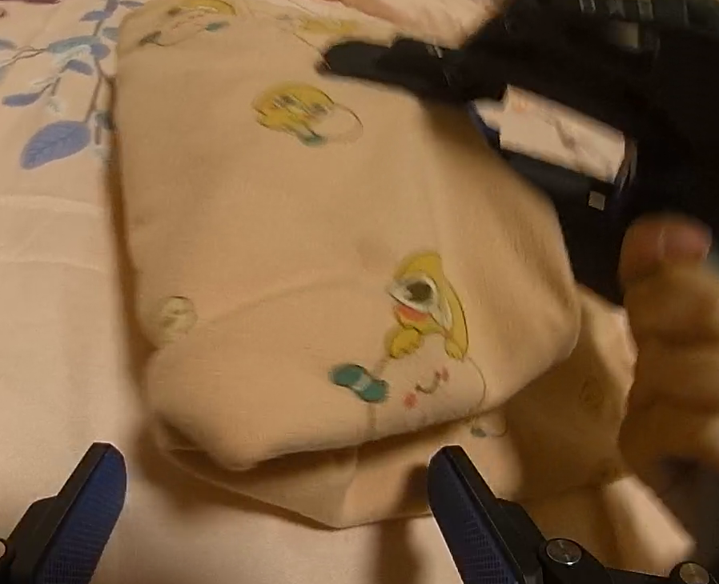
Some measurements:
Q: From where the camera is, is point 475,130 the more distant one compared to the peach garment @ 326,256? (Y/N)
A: Y
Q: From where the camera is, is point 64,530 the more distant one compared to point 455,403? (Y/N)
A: N
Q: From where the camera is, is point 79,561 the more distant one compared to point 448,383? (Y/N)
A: N
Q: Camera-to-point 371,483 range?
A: 0.122 m
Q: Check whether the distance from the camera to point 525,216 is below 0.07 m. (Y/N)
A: N
